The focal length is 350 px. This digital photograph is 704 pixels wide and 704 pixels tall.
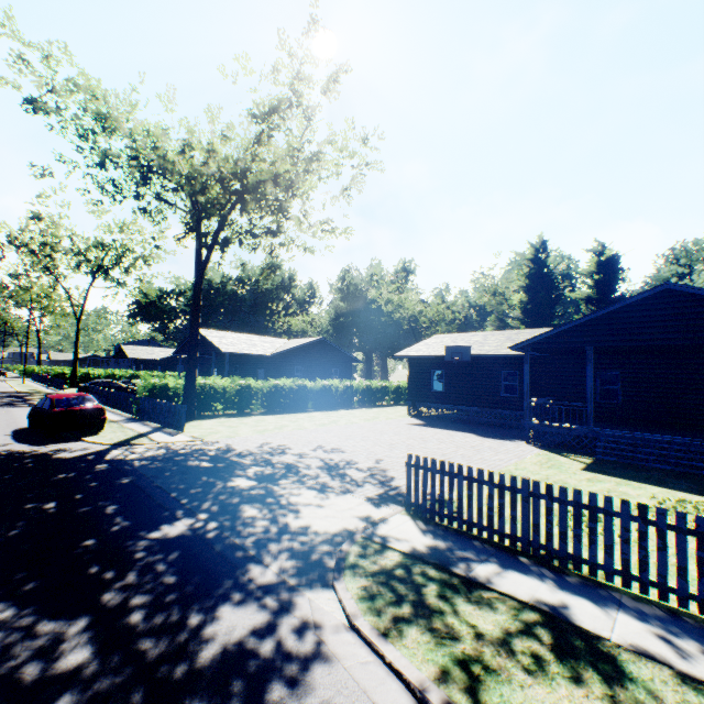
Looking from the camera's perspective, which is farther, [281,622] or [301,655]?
[281,622]

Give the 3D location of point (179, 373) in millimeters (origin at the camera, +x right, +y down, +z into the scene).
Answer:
(-17759, 2213, 36312)

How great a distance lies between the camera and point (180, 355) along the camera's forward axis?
36.4 metres

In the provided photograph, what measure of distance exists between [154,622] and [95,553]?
2.21 m

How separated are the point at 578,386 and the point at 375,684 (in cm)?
2018

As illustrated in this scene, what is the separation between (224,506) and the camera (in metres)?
7.49

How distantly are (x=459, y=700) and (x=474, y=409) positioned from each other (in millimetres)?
21476

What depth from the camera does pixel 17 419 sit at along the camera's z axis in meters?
18.4

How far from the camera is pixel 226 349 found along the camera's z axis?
2941 centimetres

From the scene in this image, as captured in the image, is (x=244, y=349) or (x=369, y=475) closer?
(x=369, y=475)

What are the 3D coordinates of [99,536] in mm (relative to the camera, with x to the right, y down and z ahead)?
(-4317, 3151, 6020)

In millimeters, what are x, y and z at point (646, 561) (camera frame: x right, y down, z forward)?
(4029, 2870, 4820)

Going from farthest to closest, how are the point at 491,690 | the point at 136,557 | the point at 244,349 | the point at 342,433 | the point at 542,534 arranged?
1. the point at 244,349
2. the point at 342,433
3. the point at 542,534
4. the point at 136,557
5. the point at 491,690

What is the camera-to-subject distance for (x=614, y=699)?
10.4 feet

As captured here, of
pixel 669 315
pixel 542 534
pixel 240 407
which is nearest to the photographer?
pixel 542 534

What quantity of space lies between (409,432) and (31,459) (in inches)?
590

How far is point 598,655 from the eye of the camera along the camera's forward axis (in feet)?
12.1

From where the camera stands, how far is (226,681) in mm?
3303

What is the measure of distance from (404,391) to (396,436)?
2151cm

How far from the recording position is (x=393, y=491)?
29.5 feet

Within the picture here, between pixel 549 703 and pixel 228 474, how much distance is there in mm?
8378

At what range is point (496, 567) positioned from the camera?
534cm

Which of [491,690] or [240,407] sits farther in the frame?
[240,407]
